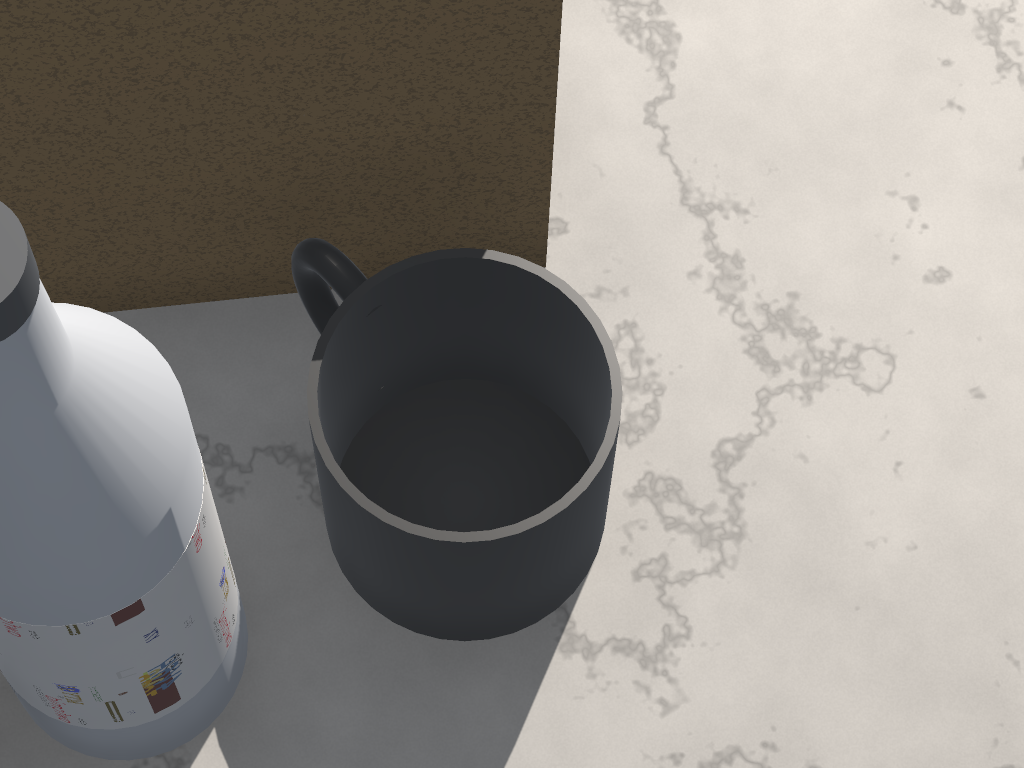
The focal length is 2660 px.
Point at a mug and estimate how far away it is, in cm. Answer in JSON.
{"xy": [459, 434], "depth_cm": 86.6}
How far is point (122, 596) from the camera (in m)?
0.684
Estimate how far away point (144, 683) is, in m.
0.757
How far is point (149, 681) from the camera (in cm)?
75.8
